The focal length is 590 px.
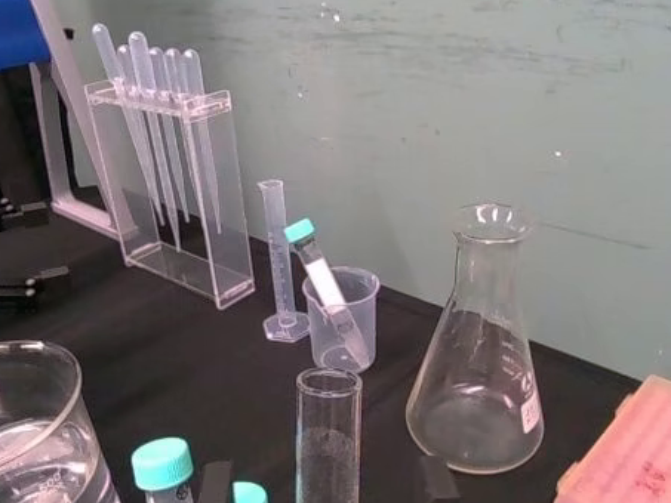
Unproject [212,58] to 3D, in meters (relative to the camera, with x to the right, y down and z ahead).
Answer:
(-0.209, -0.328, 0.990)

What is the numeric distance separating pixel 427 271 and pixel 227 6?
51.8cm

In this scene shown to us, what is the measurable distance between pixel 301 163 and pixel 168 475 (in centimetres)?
77.5

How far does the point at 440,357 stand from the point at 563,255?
0.421 metres

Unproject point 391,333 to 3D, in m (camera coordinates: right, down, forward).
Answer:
(0.046, 0.068, 0.485)

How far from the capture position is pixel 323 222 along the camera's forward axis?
96.5cm

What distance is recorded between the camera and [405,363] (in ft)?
1.479

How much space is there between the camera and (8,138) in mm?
854

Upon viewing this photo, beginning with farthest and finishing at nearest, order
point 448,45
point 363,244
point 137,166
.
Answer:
1. point 363,244
2. point 448,45
3. point 137,166

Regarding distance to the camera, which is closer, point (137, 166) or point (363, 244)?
point (137, 166)

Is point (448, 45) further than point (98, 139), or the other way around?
point (448, 45)

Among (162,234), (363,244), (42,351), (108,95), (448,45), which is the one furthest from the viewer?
(363,244)

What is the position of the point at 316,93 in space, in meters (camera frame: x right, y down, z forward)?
(-0.029, -0.231, 0.868)

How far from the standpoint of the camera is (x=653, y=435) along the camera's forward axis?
0.306 m

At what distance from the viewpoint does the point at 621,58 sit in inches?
23.26

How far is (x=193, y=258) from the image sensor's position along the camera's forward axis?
23.65 inches

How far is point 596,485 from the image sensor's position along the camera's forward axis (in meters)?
0.279

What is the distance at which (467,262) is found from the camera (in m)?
0.316

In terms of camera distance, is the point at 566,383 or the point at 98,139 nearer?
the point at 566,383

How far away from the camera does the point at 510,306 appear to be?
12.84 inches

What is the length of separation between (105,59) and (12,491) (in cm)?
40.4

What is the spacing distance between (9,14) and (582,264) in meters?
0.673

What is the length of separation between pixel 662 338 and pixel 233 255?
487 mm
